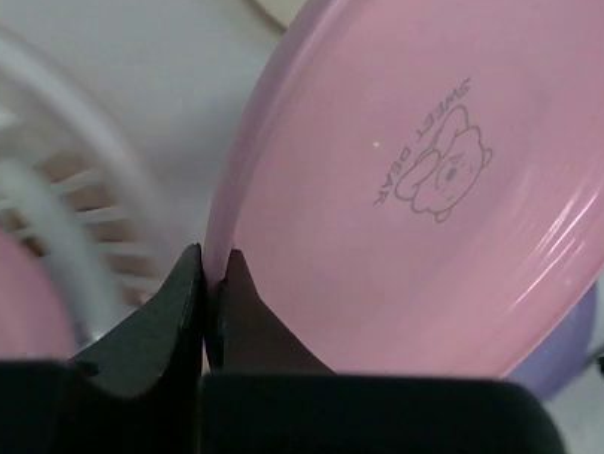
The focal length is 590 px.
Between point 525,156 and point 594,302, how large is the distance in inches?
18.84

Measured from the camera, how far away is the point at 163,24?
40.4 centimetres

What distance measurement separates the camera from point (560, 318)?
0.845ft

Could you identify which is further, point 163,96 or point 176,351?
point 163,96

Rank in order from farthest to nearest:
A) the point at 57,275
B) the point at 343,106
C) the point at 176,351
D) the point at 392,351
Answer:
the point at 57,275, the point at 392,351, the point at 343,106, the point at 176,351

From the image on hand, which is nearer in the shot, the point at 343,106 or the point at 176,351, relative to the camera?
the point at 176,351

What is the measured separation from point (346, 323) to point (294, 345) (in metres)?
0.121

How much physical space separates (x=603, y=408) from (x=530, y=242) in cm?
49.9

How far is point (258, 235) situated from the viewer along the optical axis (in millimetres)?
158

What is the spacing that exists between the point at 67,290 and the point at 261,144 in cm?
30.0

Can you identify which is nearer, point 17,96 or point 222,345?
point 222,345

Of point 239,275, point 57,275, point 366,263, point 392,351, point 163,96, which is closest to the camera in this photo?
point 239,275

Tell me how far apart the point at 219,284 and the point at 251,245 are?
0.042 meters

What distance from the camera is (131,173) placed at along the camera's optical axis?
24.0 centimetres

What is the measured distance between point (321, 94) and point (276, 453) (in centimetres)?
12.8

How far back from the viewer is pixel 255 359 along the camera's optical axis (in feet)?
0.265

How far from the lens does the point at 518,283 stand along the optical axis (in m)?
0.248

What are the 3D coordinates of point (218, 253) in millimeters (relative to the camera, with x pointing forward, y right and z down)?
(130, -19, 6)

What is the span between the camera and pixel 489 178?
0.712ft

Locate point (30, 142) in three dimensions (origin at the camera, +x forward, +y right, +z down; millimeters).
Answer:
(285, -139, -43)

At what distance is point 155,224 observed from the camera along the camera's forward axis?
248 millimetres

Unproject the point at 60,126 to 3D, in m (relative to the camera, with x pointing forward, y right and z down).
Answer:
(0.234, -0.102, -0.042)

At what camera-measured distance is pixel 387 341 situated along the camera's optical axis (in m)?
0.224
